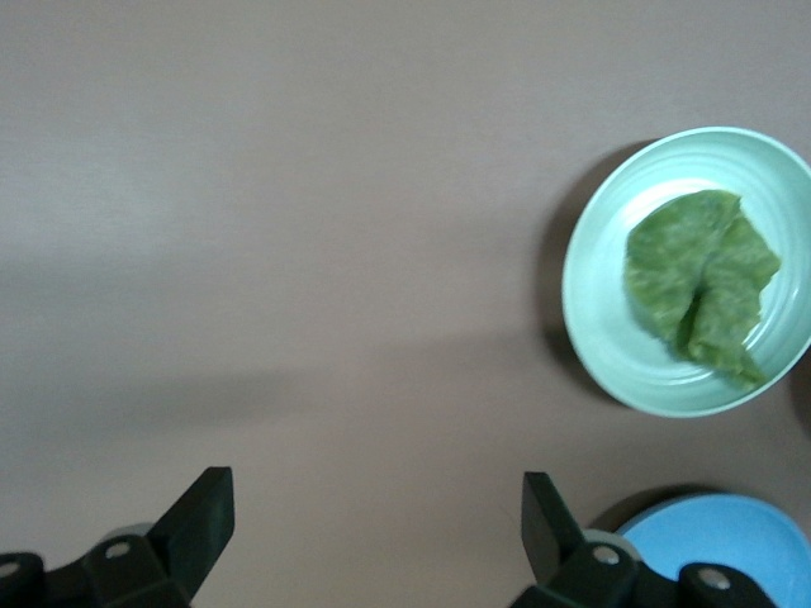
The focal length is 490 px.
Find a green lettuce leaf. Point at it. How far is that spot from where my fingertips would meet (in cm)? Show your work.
Where the fingertips would meet: pixel (378, 495), depth ≈ 16.4 cm
Green lettuce leaf: pixel (700, 266), depth ≈ 34.7 cm
Ahead = object depth − fingertip depth = 34.7 − 16.4 = 18.3 cm
Right of the fingertips ≈ 21.7 cm
Down from the fingertips ≈ -9.3 cm
Distance = √(ahead² + right² + down²) = √(18.3² + 21.7² + (-9.3)²) = 29.9 cm
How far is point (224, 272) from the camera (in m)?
0.32
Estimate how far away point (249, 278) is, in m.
0.33
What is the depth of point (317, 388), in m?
0.34
